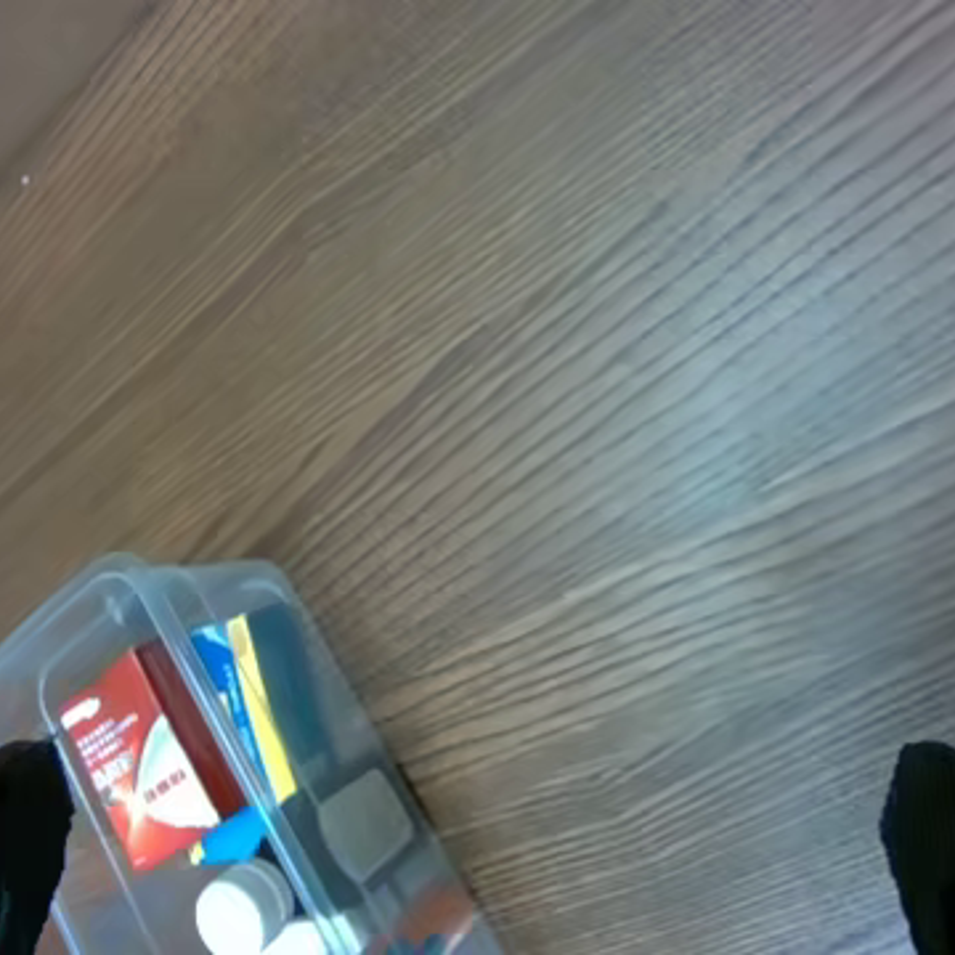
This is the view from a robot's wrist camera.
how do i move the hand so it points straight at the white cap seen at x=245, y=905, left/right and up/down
Left 79 mm, down 196 mm
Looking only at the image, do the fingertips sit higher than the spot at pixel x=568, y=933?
Yes
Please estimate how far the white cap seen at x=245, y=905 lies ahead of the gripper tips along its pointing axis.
141 mm
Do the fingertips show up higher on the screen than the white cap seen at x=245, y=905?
Yes
